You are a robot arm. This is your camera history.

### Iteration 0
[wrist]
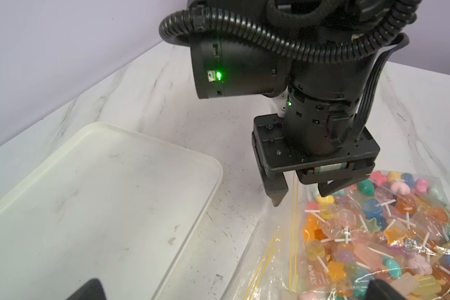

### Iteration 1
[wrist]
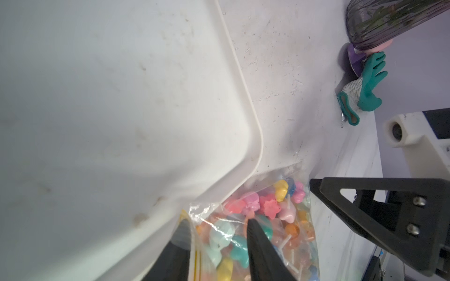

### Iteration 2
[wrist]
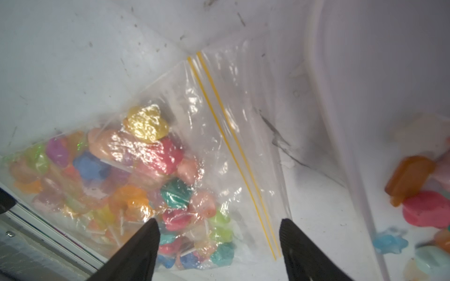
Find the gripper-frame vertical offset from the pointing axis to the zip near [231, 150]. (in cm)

3.5 cm up

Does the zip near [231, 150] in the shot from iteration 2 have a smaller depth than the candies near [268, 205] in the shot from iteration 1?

yes

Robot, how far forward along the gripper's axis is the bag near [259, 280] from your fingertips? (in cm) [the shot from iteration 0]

13.2 cm

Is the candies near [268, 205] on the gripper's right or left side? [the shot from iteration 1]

right

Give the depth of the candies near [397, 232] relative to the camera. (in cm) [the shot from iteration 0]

31.6 cm

